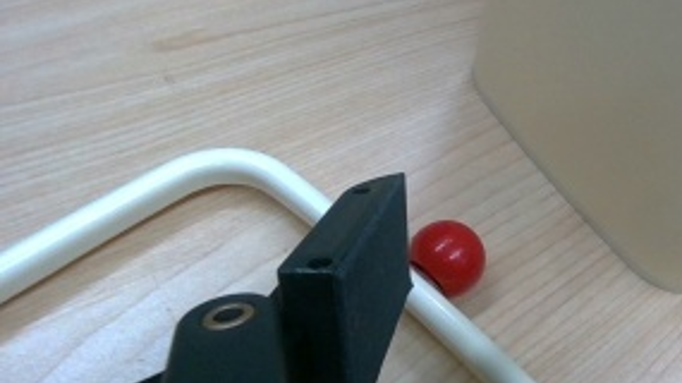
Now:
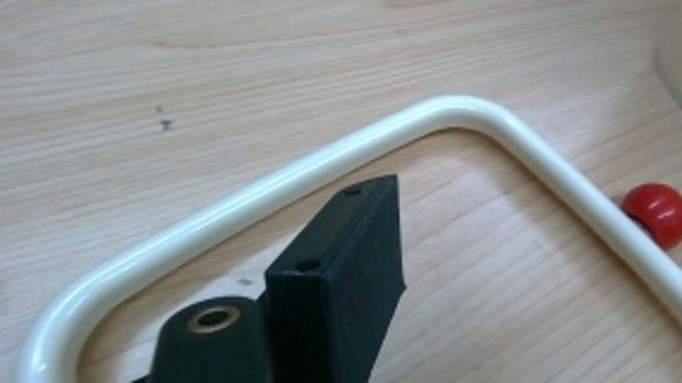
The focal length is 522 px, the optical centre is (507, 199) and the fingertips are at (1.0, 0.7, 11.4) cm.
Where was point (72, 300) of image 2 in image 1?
out of view
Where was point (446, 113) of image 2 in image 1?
[202, 171]
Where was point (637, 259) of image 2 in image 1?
[421, 312]
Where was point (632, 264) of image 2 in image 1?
[419, 317]
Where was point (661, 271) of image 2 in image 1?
[445, 324]
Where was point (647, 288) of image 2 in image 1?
[439, 342]
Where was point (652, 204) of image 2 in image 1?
[438, 247]
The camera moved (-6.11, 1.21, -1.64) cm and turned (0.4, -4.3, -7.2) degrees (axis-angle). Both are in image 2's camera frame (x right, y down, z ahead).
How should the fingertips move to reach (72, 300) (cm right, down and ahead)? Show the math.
Match in image 1: out of view, so can't triangulate
Depth by eye ≈ 13.1 cm
Right of the camera ≈ -11.1 cm
Down from the camera ≈ 2.6 cm
From the fingertips = (right, down, depth) - fingertips = (-11.1, 2.6, 13.1) - (1.0, 0.7, 11.4) = (-12.1, 1.9, 1.7) cm
Between the fingers? no
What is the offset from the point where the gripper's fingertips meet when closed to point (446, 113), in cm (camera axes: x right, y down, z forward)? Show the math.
Match in image 1: (202, 171)
Lens distortion: small
With the camera's turn undone = (202, 171) rotated by (-0.4, 4.3, 7.2) degrees = (258, 142)
Disparity in x = 258 - 446 = -188 px
Pixels from centre = 258 - 507 = -249 px
Depth = (focal length · move right - pixels from centre · move ahead) / disparity = (522 · (-6.11) - (-249) · (-1.64)) / (-188) = (-3189.42 - 408.36) / (-188) = -3597.78 / (-188) = 19.1 cm
Right of the camera = (x - centre x) · depth / focal length = (446 - 507) · 19.1 / 522 = -2.2 cm
Down from the camera = (y - centre y) · depth / focal length = (113 - 199) · 19.1 / 522 = -3.1 cm
From the fingertips = (right, down, depth) - fingertips = (-2.2, -3.1, 19.1) - (1.0, 0.7, 11.4) = (-3.2, -3.8, 7.7) cm
Between the fingers? no
